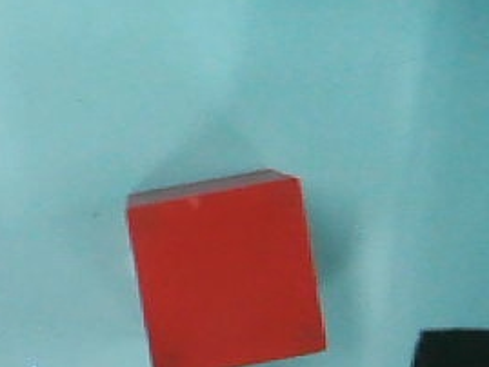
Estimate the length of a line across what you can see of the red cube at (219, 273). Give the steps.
Actual size ≈ 3.6 cm
Edges: (139, 288), (313, 257)
Apparent size = √((313 − 139)² + (288 − 257)²) = 177 px
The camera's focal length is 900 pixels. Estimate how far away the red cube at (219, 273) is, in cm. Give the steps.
Distance = focal length × actual size / apparent size = 900 × 3.6 / 177 = 18.3 cm
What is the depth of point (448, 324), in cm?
21.7
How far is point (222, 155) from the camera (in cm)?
21.5
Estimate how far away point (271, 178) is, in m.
0.19
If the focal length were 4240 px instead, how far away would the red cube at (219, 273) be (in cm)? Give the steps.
Distance = focal length × actual size / apparent size = 4240 × 3.6 / 177 = 86.2 cm
